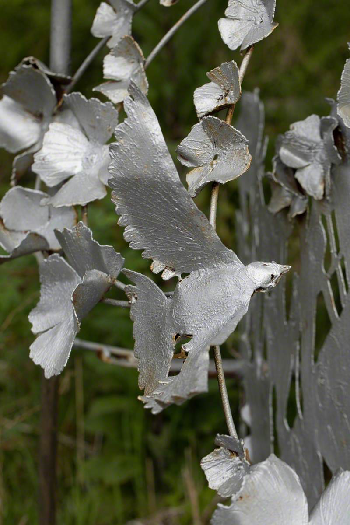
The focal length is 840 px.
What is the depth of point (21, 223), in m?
0.56
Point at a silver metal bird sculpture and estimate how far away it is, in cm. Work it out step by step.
Pixel: (174, 255)
Endpoints: (134, 85), (203, 389)
Size in pixels = sqrt((203 - 134)^2 + (389 - 85)^2) = 312 px
Physical size: about 15.5 cm
Depth = focal length * physical size / size in pixels = 840 * 15.5 / 312 = 41.7 cm
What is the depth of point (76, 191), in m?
0.52
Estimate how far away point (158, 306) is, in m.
0.43
